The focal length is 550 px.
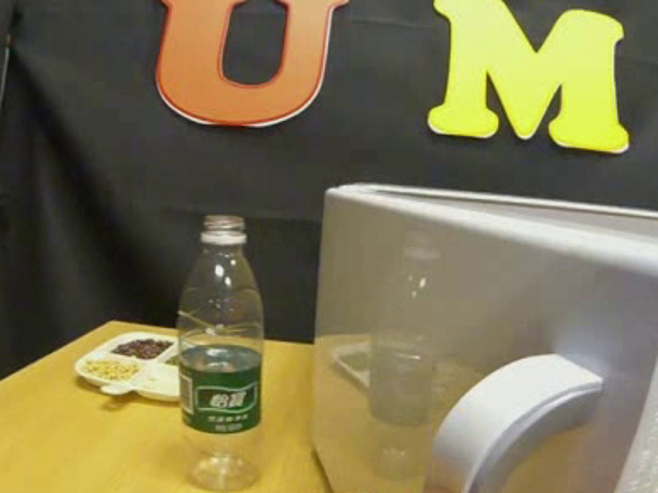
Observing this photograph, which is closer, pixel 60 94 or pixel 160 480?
pixel 160 480

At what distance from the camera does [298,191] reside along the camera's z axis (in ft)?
2.617

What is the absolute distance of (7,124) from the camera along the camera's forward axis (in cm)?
71.7

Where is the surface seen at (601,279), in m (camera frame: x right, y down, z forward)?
(0.068, 0.009, 0.124)

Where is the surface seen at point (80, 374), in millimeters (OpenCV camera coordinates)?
(-250, 142, 489)

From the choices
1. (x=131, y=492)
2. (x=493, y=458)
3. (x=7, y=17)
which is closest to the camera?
(x=493, y=458)

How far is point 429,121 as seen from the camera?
2.633 ft

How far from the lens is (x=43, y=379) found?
493mm

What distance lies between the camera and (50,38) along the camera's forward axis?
72.4 centimetres

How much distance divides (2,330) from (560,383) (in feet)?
2.772

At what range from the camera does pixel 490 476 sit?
0.116m

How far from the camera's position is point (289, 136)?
2.609 ft

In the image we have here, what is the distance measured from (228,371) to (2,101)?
26.40 inches

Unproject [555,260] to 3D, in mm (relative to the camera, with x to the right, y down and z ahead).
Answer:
(63, 4, 142)

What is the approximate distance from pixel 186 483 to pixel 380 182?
0.574 metres

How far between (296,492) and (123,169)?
604mm

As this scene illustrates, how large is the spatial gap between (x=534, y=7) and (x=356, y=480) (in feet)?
2.805

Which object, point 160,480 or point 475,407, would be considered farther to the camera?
point 160,480

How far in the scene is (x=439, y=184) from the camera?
0.807 m

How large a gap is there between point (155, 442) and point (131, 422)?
0.141 ft

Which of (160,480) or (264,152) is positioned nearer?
(160,480)

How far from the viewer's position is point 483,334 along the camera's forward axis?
17.2cm

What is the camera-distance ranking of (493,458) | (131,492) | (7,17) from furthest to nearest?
(7,17), (131,492), (493,458)
